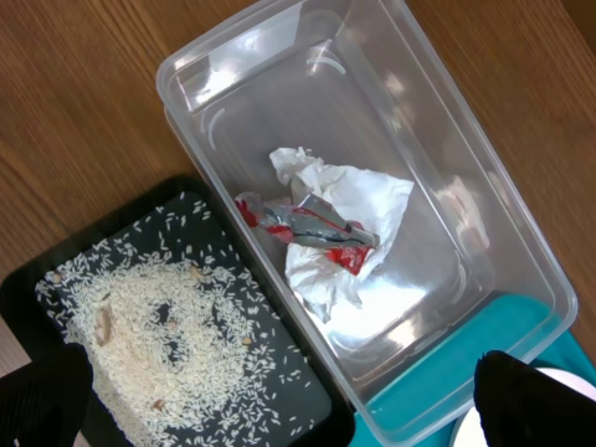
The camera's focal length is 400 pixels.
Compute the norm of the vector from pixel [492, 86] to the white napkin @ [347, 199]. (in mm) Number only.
211
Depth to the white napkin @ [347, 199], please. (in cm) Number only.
36
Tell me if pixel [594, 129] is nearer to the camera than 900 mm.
yep
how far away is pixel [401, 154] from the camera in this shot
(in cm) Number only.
40
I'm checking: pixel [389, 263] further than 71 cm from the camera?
nope
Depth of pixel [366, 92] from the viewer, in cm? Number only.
39
